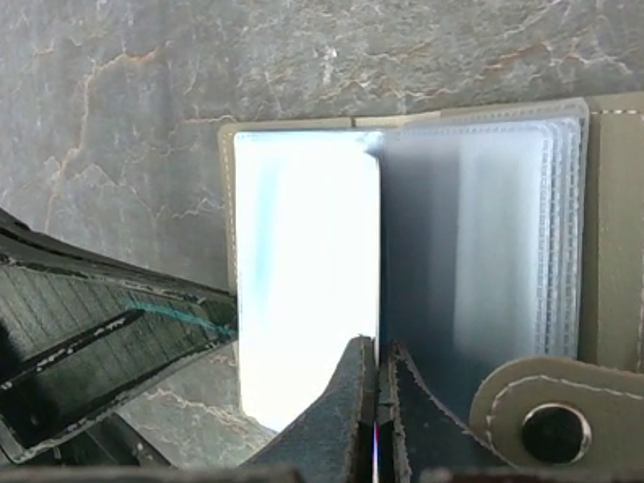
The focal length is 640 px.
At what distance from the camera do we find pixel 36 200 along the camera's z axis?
0.416 m

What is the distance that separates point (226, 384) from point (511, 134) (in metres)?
0.175

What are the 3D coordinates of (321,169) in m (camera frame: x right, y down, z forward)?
(0.000, -0.020, 0.179)

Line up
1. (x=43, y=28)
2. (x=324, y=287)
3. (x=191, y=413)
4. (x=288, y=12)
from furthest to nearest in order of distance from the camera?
(x=43, y=28) → (x=191, y=413) → (x=288, y=12) → (x=324, y=287)

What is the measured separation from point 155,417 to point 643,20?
0.883 ft

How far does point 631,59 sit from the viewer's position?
120 millimetres

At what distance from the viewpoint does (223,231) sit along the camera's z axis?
0.801 ft

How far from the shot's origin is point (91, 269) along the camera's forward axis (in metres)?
0.210

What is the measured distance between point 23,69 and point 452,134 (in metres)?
0.357

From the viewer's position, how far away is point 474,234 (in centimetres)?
12.6

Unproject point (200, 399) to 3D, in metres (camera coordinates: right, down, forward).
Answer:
(-0.051, 0.067, 0.272)

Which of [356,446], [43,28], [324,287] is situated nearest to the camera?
[356,446]

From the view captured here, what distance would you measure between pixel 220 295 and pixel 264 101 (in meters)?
0.066

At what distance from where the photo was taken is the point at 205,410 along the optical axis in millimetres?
269

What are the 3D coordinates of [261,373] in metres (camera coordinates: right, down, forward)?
(-0.019, 0.043, 0.207)

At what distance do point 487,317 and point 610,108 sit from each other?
4.7 cm

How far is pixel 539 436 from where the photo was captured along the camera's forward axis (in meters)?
0.100

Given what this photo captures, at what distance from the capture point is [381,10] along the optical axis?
0.562ft

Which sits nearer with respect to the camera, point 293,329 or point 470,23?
point 470,23

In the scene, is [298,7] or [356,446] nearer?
[356,446]

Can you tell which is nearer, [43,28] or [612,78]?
[612,78]

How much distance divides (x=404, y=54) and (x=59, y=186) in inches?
10.80

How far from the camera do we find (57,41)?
359 millimetres
